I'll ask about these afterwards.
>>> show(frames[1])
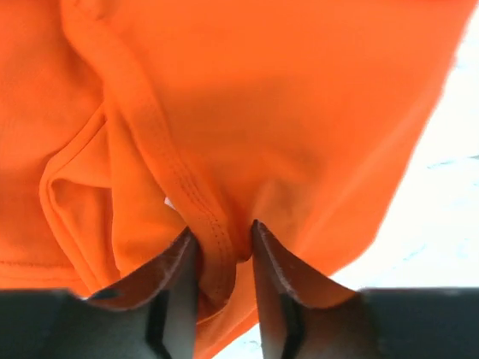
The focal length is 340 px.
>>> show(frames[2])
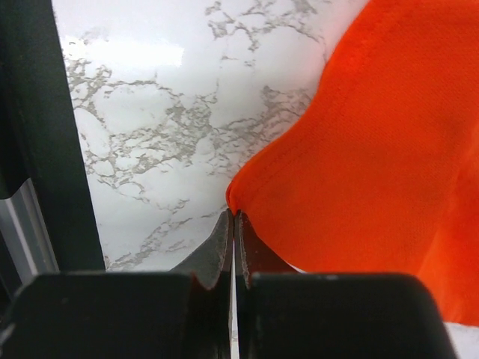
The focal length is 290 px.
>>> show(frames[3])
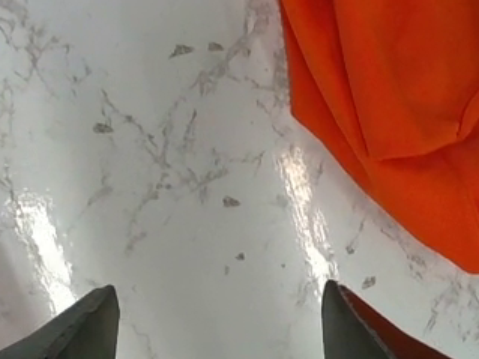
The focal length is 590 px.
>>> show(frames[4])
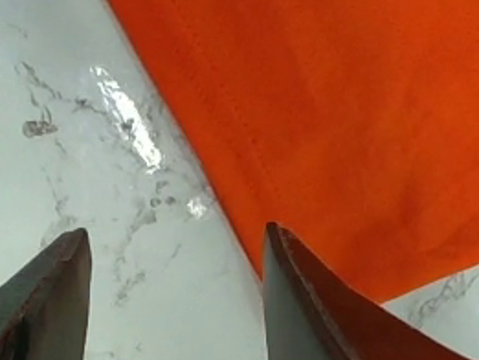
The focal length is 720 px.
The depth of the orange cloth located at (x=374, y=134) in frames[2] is 13.9 cm.
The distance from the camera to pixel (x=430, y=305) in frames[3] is 38.5 cm.
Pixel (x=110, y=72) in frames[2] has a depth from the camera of 11.8 cm.
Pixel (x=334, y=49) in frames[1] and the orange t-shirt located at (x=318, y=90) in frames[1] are 2.0 cm apart.
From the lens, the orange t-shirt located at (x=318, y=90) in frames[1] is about 15.6 cm away.
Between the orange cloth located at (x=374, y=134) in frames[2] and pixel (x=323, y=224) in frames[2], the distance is 5.7 cm.
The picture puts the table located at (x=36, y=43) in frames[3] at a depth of 32.3 cm.
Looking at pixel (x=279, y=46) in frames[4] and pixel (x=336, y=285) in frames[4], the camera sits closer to pixel (x=336, y=285) in frames[4].
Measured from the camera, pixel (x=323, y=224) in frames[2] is 16.7 cm away.
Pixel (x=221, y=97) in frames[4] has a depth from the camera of 22.3 cm.
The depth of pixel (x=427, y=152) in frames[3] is 32.1 cm.
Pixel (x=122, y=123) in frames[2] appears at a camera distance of 12.9 cm.
